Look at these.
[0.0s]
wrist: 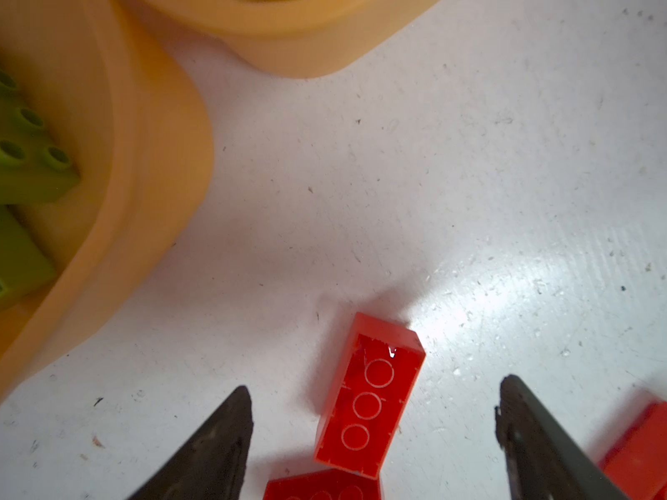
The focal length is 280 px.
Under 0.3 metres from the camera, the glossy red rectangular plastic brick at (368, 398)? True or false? True.
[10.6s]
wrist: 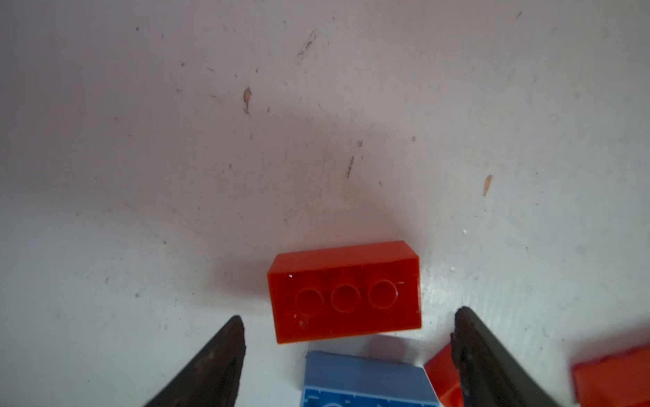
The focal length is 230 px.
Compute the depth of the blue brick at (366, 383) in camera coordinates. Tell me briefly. Estimated at 0.114 metres.
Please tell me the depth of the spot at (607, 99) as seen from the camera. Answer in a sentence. Its depth is about 0.105 metres.
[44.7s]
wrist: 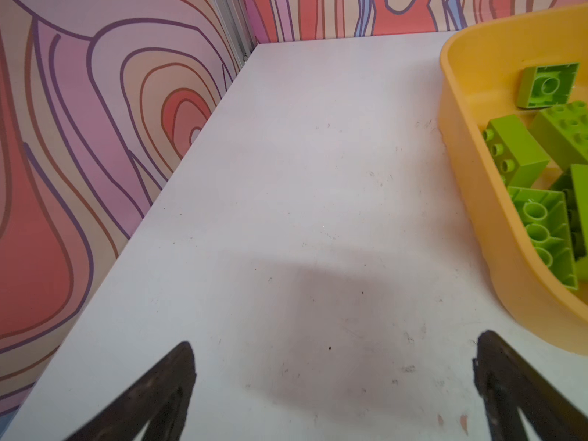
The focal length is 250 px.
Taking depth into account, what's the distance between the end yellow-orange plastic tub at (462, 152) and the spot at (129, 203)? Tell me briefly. About 0.364 metres apart.
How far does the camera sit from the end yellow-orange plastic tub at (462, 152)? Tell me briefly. 0.166 metres.
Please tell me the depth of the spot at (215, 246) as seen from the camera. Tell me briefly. Looks like 0.238 metres.
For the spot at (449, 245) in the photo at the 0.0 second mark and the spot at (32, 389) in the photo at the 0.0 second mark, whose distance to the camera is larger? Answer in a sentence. I'd go with the spot at (32, 389) in the photo at the 0.0 second mark.
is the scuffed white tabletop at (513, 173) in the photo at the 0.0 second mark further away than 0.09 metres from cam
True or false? True.
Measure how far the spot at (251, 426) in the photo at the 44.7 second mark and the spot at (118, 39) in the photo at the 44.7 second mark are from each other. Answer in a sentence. My estimate is 0.378 metres.
